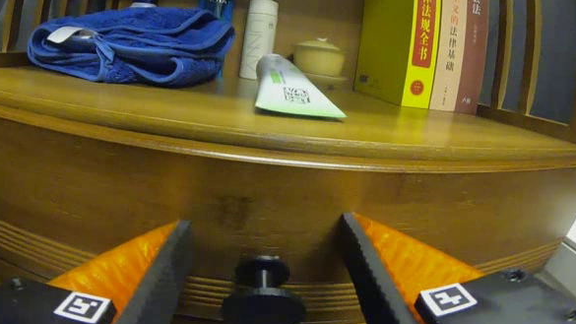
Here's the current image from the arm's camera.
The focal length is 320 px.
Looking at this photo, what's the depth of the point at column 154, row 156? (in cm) It's 13.5 cm away.
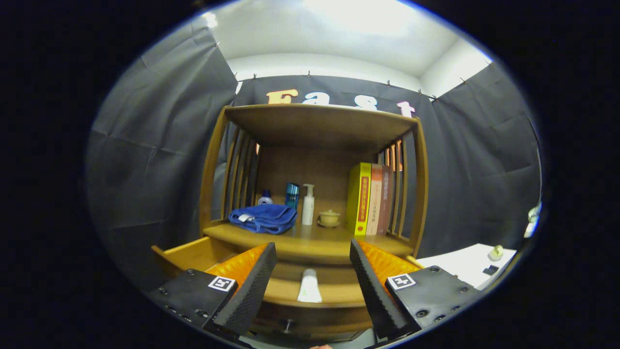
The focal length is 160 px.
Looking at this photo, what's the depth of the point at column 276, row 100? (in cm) It's 108.2 cm away.
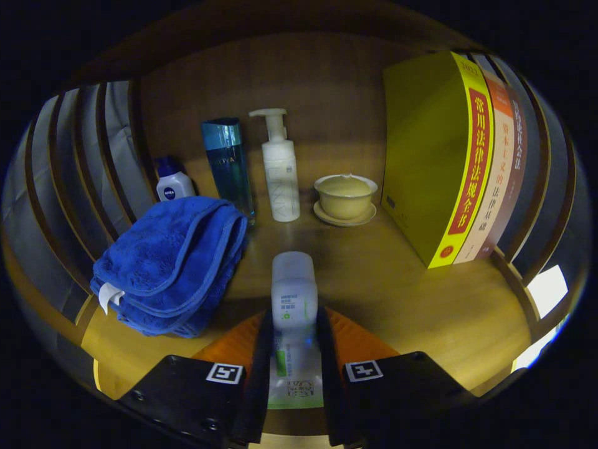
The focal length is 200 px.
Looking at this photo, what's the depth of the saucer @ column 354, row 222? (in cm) It's 27.5 cm away.
